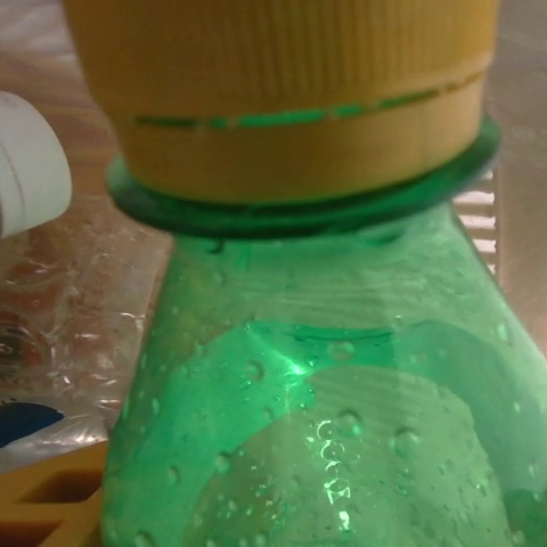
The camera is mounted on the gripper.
what sideways move puts the gripper in line with the green bottle at pixel (344,399), in cm? Answer in JSON. Count right as positive. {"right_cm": -0.1}
What distance is the green bottle at pixel (344,399) from the camera at, in cm? Answer in JSON. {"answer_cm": 5.4}
